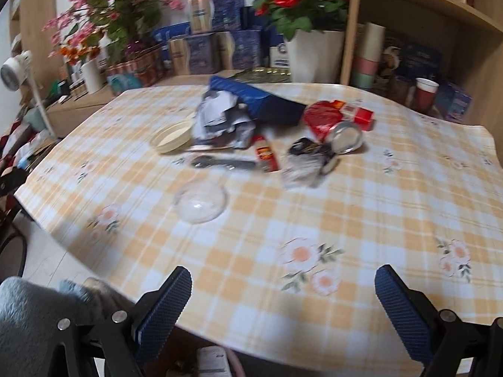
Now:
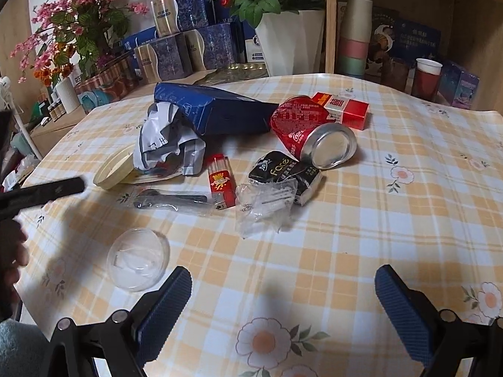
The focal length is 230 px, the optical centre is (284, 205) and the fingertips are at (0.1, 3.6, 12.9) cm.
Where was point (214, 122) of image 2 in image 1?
[264, 111]
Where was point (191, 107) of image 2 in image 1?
[250, 97]
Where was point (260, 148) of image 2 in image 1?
[292, 135]
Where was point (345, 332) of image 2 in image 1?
[355, 250]
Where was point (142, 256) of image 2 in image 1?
[204, 199]
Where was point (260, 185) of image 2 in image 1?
[296, 158]
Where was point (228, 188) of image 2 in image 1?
[271, 158]
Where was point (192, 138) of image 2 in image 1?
[245, 120]
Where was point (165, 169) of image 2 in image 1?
[216, 142]
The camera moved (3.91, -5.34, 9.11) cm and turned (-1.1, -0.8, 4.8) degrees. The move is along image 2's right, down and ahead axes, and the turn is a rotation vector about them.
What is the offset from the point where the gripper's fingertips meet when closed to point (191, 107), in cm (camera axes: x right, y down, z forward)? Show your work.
Same point in image 1: (250, 97)
Lens distortion: too large to triangulate
Depth by eye ≈ 21.1 cm
Right of the camera ≈ -9.6 cm
Down from the camera ≈ -10.2 cm
Offset = (right, down, depth) - fingertips = (-9.6, -10.2, 21.1) - (0.1, 3.6, 12.9) = (-9.7, -13.8, 8.2) cm
Between the fingers? no
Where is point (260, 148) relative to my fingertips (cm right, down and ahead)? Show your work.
Same point in image 1: (292, 135)
Lens distortion: small
Corrected for the turn = (292, 135) rotated by (1.1, 0.8, -4.8) degrees = (289, 130)
Shift in x = 289 - 260 = 29 px
Pixels from centre = 289 - 284 = 5 px
Depth = (focal length × move right - pixels from centre × move ahead) / shift = (230 × 3.91 - 5 × 9.11) / 29 = (899.3 - 45.55) / 29 = 853.75 / 29 = 29.4 cm
Right of the camera = (x - centre x) × depth / focal length = (260 - 284) × 29.4 / 230 = -3.1 cm
Down from the camera = (y - centre y) × depth / focal length = (148 - 205) × 29.4 / 230 = -7.3 cm
Offset = (right, down, depth) - fingertips = (-3.1, -7.3, 29.4) - (0.1, 3.6, 12.9) = (-3.2, -10.9, 16.5) cm
Between the fingers? no
